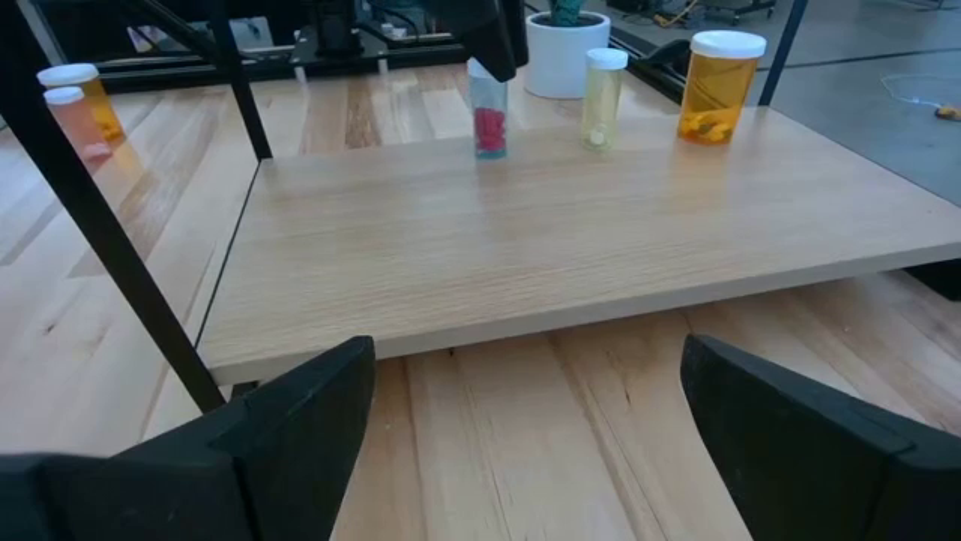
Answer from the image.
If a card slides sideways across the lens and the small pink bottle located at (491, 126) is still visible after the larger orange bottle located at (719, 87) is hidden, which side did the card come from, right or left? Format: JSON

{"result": "right"}

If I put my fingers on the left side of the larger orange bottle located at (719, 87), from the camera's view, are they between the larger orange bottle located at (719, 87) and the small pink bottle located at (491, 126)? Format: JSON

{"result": "yes"}

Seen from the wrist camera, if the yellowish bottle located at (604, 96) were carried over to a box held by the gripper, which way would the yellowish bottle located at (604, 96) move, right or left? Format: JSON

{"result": "left"}

